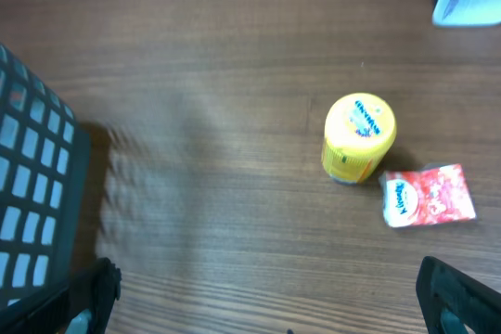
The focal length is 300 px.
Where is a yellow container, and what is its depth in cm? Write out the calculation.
Position in the image: (361, 128)
Edges: (325, 135), (393, 142)
Size in the image = √((393 - 325)² + (142 - 135)²) = 68 px
Real size ≈ 5.4 cm
Distance = focal length × real size / size in the image = 300 × 5.4 / 68 = 23.8 cm
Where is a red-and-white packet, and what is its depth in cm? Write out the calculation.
Position in the image: (427, 194)
Edges: (384, 200), (468, 191)
Size in the image = √((468 - 384)² + (200 - 191)²) = 84 px
Real size ≈ 7.4 cm
Distance = focal length × real size / size in the image = 300 × 7.4 / 84 = 26.4 cm
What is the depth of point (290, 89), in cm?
36.8
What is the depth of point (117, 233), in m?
0.333
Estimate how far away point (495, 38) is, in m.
0.357
